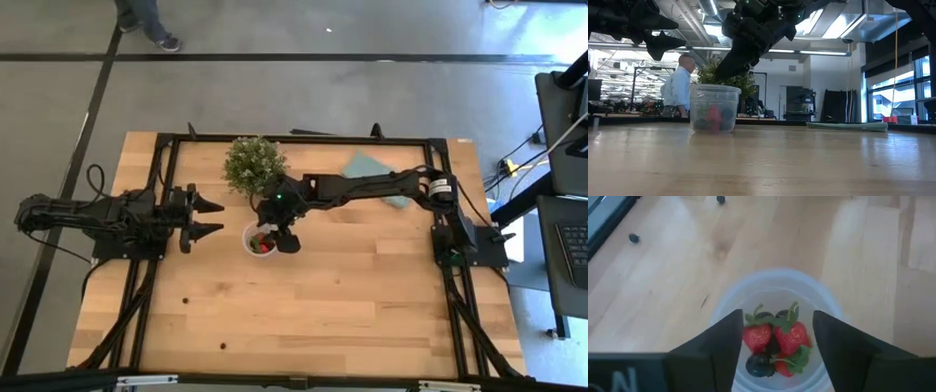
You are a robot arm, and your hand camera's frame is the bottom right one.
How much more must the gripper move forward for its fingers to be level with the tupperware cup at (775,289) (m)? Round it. 0.06 m.
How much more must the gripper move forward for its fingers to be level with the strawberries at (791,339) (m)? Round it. 0.04 m.
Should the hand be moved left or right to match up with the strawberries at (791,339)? Right.
